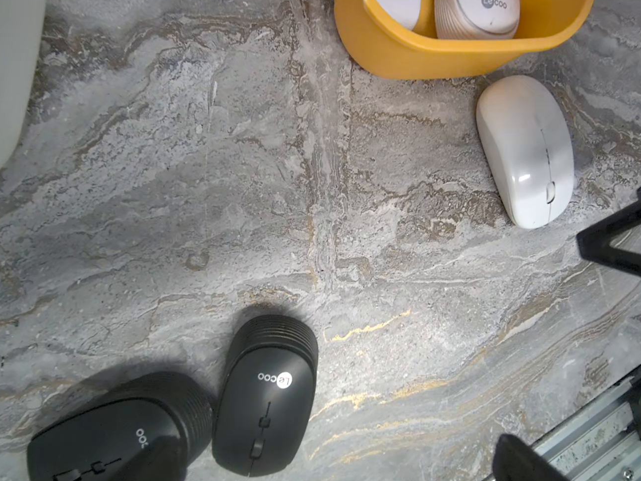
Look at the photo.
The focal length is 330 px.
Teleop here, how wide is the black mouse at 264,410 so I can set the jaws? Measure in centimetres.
5.4 cm
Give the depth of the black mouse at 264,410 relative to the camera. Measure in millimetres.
198 mm
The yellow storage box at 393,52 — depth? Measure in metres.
0.194 m
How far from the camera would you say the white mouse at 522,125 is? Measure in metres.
0.238 m
